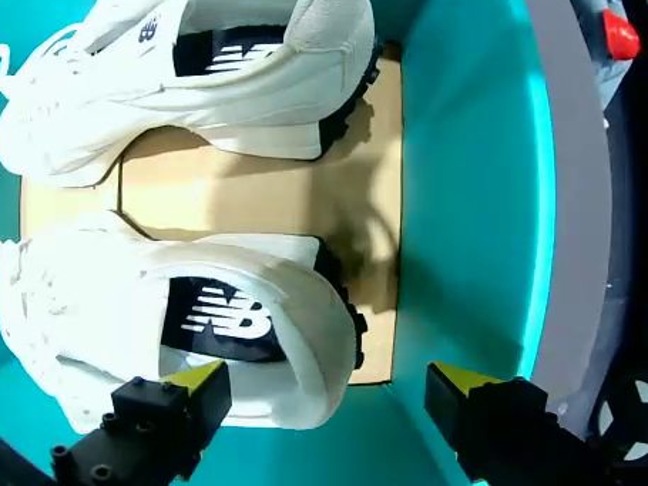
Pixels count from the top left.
Which one is more distant from the lens: the spot at pixel [369, 272] or the spot at pixel [479, 250]? Use a full sentence.
Between the spot at pixel [369, 272] and the spot at pixel [479, 250], the more distant from the lens is the spot at pixel [369, 272].
Compared with the spot at pixel [398, 368], is the spot at pixel [467, 146] farther from the camera? True or false?
False
How far off is the spot at pixel [332, 241] from whoever took this picture? Use a full sentence.
The distance between the lens and the spot at pixel [332, 241] is 0.204 meters.
Tell me if the spot at pixel [363, 127] is beyond 0.4 meters from the camera. True or false?
False
Please tell me the depth of the spot at pixel [373, 288] as seen from the camera. Use a full sentence.
The camera is separated from the spot at pixel [373, 288] by 0.208 meters.
So how far is the spot at pixel [332, 241] from the spot at pixel [398, 368]? Use a full sentence.
The actual distance between the spot at pixel [332, 241] and the spot at pixel [398, 368] is close to 0.102 meters.
